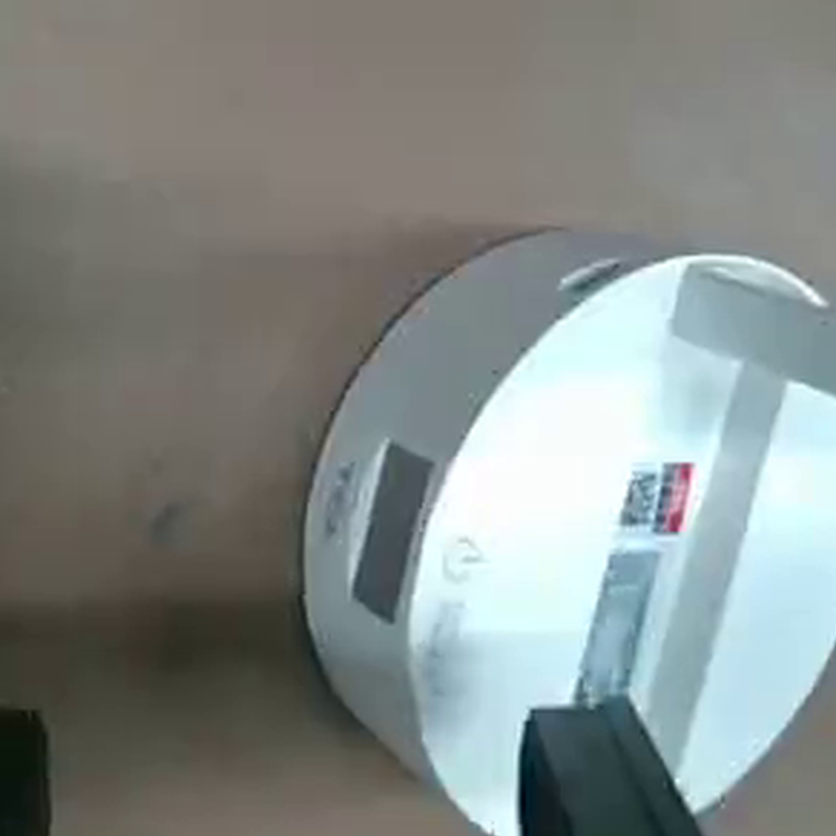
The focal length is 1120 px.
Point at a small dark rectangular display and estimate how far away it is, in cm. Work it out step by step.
Location: (400, 486)
Opposite edges: (371, 611), (409, 452)
Size in the image = √((409 − 371)² + (611 − 452)²) = 163 px
True size ≈ 2.8 cm
Distance from the camera = focal length × true size ÷ size in the image = 1120 × 2.8 ÷ 163 = 19.2 cm
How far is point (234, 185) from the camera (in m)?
0.185
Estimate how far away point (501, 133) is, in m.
0.209
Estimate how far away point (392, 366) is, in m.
0.199
